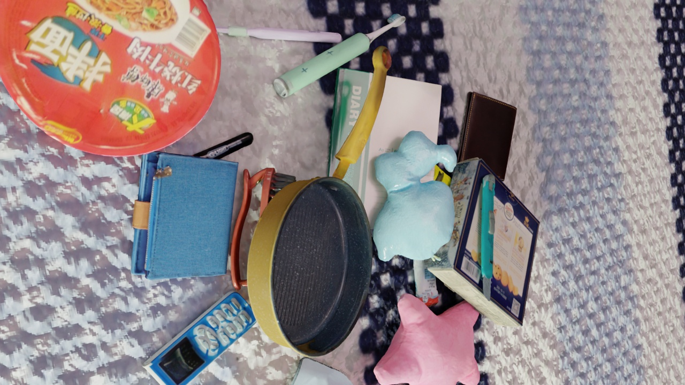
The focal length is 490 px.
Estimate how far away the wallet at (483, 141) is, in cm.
77.0
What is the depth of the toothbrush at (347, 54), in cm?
64.2
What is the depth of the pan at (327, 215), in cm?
55.9
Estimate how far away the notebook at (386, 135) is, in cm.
65.9
